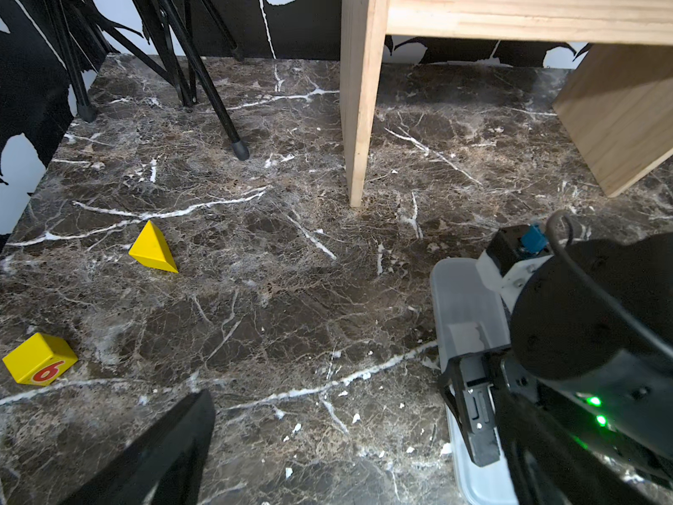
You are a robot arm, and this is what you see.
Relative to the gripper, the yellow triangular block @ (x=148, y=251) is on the left.
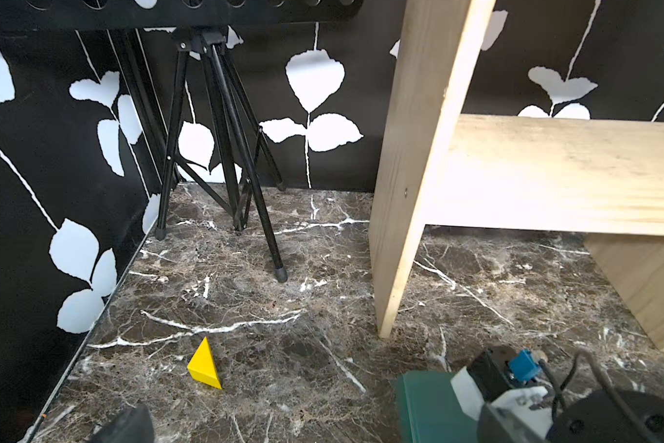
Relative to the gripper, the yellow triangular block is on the left.
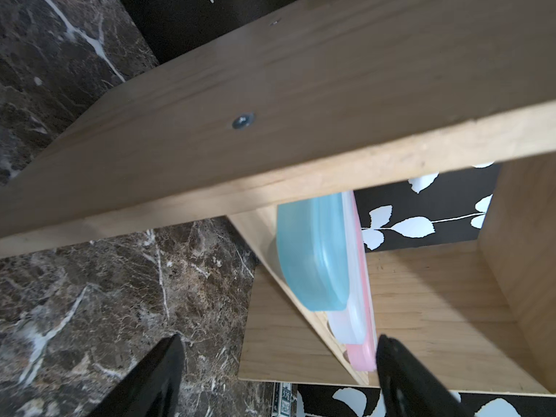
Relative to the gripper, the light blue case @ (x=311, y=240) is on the right.
